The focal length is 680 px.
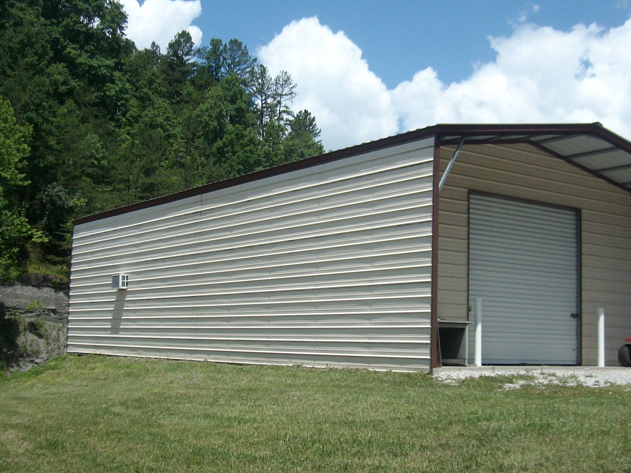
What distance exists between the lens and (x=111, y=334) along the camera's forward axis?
1888 centimetres

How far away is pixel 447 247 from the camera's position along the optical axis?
11.7m

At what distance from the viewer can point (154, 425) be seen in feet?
23.2

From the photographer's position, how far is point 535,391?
27.6ft

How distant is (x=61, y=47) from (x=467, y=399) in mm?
46656

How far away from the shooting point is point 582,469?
4.66 metres

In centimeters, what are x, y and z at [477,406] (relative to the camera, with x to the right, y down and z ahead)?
(175, 184, 724)

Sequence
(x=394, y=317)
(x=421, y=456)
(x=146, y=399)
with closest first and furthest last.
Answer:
1. (x=421, y=456)
2. (x=146, y=399)
3. (x=394, y=317)

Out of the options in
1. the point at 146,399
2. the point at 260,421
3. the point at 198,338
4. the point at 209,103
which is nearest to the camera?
the point at 260,421

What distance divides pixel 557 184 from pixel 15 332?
20697mm

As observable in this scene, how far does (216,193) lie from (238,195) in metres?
0.90

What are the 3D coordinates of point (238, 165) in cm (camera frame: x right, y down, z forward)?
(-518, -485, 4677)

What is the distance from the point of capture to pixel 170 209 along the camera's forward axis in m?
16.8

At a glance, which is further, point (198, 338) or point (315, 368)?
point (198, 338)

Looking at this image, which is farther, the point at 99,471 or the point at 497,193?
the point at 497,193

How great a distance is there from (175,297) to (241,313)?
282cm

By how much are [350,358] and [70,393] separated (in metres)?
4.36

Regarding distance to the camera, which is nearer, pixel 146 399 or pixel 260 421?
pixel 260 421

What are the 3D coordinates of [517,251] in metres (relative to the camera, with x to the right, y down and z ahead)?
(3.90, 0.28, 12.94)

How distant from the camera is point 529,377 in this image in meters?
9.38

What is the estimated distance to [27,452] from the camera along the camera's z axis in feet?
20.9

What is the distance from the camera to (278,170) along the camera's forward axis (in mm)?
13306

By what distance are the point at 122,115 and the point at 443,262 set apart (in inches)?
1670
